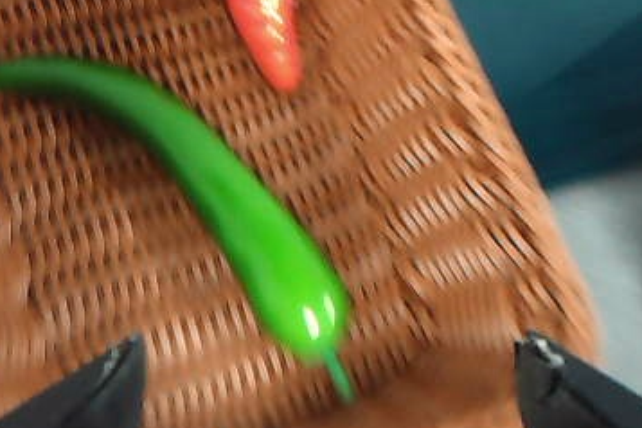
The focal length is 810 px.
I'm trying to figure out where the pepper is compared to the tips of the gripper fingers. Can you give me x, y, z in mm? The axes follow the camera: x right, y down, z forward. -> (-44, -29, 147)
